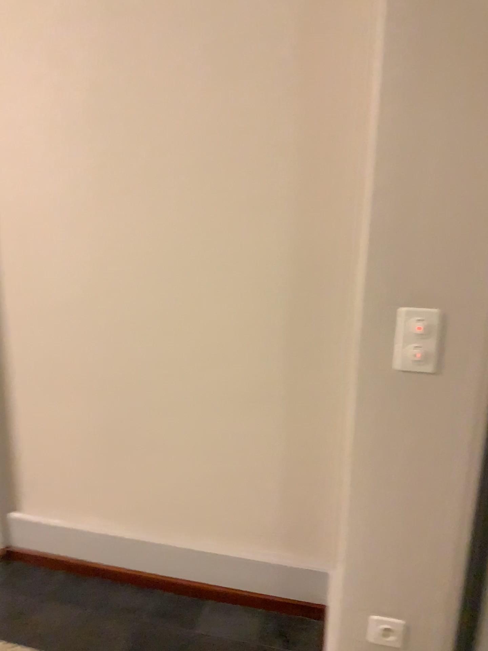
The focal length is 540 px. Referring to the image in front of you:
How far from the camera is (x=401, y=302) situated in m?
1.17

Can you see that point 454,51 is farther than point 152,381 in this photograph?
No

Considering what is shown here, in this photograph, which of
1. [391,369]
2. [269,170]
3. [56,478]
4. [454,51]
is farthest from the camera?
[56,478]

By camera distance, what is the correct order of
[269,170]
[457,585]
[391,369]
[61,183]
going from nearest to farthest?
[391,369], [457,585], [269,170], [61,183]

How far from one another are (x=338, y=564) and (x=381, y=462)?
11.2 inches

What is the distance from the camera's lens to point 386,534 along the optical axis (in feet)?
4.32

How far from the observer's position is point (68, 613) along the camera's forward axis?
189 centimetres

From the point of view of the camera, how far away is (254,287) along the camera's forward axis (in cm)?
172

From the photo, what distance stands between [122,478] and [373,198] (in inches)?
54.0

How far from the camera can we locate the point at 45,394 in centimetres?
198

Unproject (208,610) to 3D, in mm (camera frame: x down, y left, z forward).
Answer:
(1041, 123, 1929)

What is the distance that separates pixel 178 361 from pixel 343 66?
41.0 inches

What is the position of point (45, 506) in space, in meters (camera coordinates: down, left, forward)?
(0.73, 0.77, 2.11)

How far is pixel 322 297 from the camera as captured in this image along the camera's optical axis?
1.68 meters

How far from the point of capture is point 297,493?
1.86 m

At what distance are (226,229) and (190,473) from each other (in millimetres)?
874

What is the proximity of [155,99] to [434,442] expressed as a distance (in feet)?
4.10

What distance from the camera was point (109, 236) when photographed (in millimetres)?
1776

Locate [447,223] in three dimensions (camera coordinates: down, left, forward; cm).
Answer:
(-19, -42, 110)

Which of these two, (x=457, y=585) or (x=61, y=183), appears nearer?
(x=457, y=585)

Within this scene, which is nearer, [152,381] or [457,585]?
[457,585]

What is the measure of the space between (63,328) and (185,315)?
17.8 inches

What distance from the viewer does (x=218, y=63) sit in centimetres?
158
